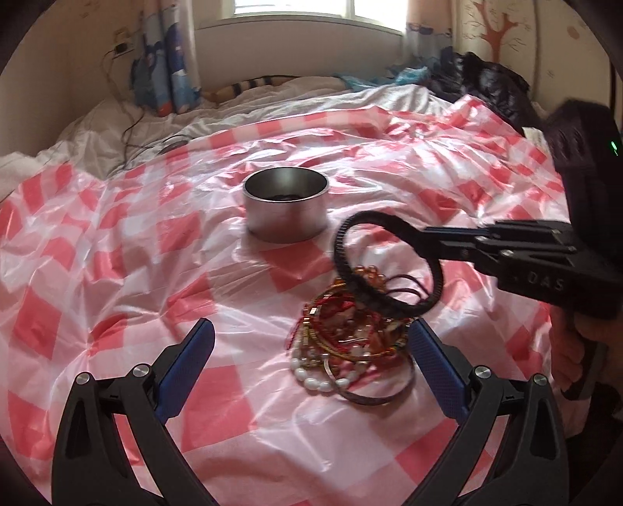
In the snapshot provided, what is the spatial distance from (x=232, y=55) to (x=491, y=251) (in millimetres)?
1149

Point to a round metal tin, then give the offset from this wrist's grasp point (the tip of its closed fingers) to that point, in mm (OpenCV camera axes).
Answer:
(286, 202), offset (-21, -83, 94)

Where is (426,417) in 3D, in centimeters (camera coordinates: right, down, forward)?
(7.5, 10.4, 11.3)

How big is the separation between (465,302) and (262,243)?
0.669ft

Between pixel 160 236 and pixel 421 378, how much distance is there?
11.70 inches

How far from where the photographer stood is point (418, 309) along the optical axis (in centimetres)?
12.5

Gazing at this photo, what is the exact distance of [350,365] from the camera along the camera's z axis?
15.4 centimetres

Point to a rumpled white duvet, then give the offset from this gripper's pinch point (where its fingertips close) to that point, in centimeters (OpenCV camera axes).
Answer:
(273, 97), offset (-13.1, -60.0, 60.2)

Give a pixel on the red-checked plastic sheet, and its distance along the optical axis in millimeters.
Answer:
[156, 273], 221 millimeters

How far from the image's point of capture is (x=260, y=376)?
0.149m

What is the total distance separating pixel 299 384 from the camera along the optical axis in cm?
14.6

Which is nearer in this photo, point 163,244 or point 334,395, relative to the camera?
point 334,395

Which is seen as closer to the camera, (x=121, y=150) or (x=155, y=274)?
(x=155, y=274)

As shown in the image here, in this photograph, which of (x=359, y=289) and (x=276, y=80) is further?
(x=276, y=80)

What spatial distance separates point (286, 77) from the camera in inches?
34.69

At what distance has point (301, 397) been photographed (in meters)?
0.136

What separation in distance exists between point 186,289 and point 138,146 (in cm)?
62.7

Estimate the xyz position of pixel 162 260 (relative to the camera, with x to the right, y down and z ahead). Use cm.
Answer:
(-16.1, 0.8, 22.9)

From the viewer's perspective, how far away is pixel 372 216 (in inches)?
6.04

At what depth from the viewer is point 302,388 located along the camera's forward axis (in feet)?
0.469

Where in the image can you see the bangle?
[347, 253]
